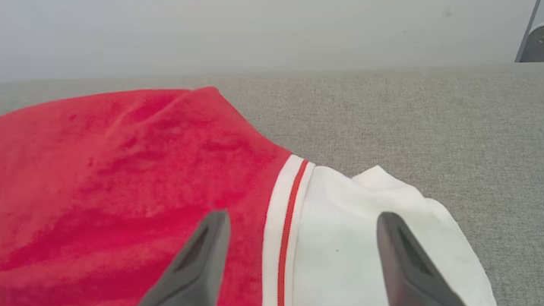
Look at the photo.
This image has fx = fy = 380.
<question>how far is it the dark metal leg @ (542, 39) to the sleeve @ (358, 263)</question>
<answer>19.0 in</answer>
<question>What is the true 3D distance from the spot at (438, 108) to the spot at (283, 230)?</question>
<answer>6.9 in</answer>
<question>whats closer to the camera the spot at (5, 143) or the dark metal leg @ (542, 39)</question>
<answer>the spot at (5, 143)</answer>
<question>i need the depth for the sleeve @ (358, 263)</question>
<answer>7.8 in</answer>
